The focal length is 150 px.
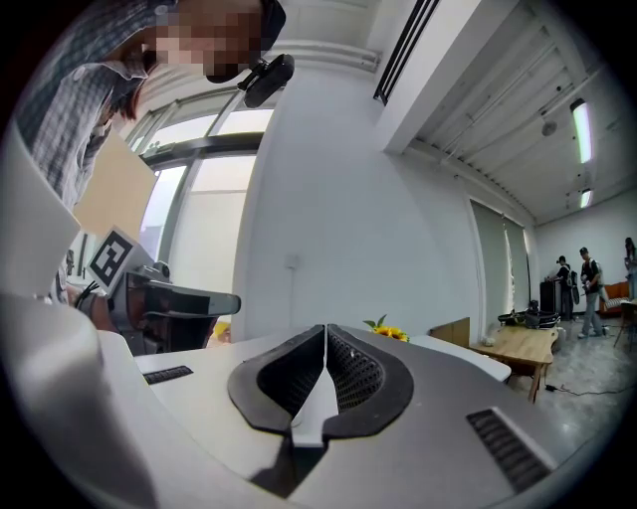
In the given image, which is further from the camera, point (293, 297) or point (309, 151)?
point (309, 151)

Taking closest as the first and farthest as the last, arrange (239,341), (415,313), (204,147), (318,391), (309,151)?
1. (318,391)
2. (239,341)
3. (415,313)
4. (309,151)
5. (204,147)

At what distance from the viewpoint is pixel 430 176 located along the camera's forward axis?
139.1cm

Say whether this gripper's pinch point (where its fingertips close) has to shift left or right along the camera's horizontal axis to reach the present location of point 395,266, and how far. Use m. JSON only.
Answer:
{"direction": "right", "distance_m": 0.546}

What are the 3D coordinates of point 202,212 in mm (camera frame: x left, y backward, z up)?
(1256, -1274, 419)

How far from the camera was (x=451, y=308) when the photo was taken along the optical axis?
3.580ft

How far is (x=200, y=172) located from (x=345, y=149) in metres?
1.677

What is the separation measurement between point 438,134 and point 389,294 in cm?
188.6

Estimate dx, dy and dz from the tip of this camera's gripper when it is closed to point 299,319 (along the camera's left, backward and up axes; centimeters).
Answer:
(15.5, -79.7, -37.2)

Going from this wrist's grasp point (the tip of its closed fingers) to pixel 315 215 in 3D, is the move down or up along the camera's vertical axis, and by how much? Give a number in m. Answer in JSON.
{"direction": "up", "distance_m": 0.325}

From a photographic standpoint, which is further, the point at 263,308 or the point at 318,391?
the point at 263,308

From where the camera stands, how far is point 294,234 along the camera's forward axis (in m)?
1.013

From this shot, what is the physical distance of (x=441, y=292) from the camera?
110.6cm

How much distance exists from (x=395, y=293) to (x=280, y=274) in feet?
2.733

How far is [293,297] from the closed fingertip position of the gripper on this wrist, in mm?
876

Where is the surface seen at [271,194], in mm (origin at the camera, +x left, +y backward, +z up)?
(397, -1045, 437)

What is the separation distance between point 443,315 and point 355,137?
190.2 cm

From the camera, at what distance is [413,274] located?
3.588ft

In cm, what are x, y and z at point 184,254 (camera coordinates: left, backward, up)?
(137.4, -116.5, -1.1)

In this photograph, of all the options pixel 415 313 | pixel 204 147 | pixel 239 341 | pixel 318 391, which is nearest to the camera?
pixel 318 391

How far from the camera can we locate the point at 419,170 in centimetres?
137.3

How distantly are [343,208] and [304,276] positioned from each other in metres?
0.587

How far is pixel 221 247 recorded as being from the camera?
4.038ft

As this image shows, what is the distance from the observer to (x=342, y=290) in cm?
98.5

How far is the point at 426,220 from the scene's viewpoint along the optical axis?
123.4 centimetres

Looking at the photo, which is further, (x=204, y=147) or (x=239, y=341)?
(x=204, y=147)

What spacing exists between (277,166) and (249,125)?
1.244 metres
